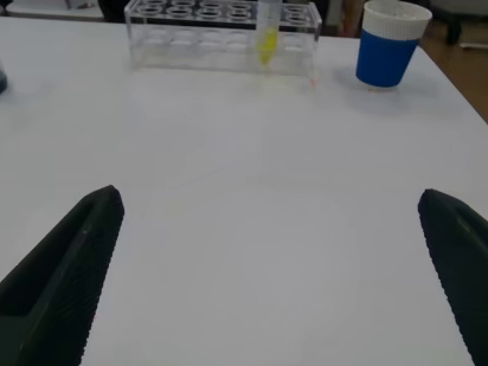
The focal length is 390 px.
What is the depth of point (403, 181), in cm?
35.6
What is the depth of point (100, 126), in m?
0.400
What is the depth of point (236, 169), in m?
0.357
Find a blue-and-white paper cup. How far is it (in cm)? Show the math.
Location: (396, 23)
Edge pixels: (361, 40), (415, 47)
Span in pixels = sqrt((415 - 361)^2 + (47 - 40)^2) = 54 px
True span ≈ 6.3 cm
Depth = focal length * true span / span in pixels = 390 * 6.3 / 54 = 45.5 cm
